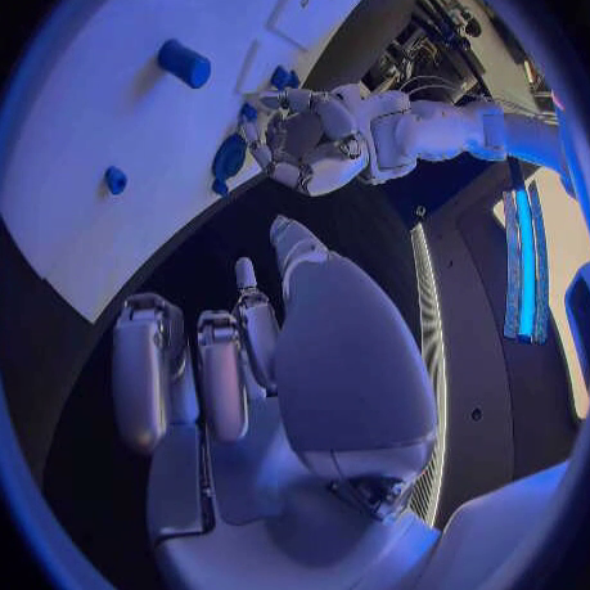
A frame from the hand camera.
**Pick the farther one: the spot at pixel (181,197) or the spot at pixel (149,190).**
spot at pixel (181,197)

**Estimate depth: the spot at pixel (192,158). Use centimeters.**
15

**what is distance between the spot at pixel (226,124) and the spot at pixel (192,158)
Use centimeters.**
5

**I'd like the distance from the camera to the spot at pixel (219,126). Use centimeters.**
15

